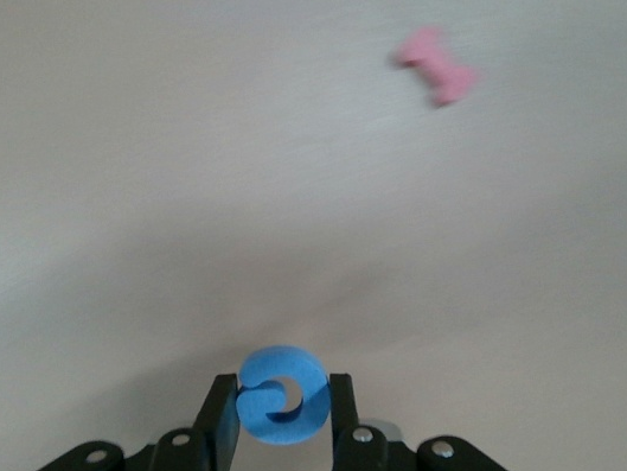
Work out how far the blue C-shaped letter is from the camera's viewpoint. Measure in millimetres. 150 millimetres
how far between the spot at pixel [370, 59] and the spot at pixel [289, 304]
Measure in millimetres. 106 millimetres
